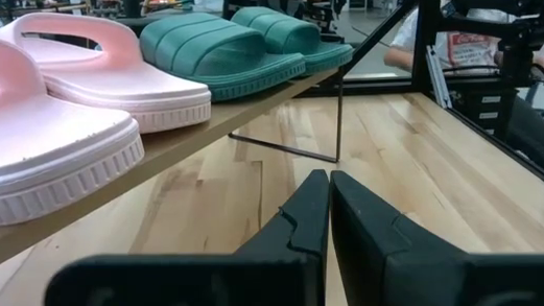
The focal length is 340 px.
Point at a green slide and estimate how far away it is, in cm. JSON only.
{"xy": [209, 50], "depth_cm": 31.8}
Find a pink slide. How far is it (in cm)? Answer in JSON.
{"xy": [87, 86], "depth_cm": 26.1}
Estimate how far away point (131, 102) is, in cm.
24.2
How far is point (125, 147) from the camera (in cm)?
19.7
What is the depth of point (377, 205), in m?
0.079
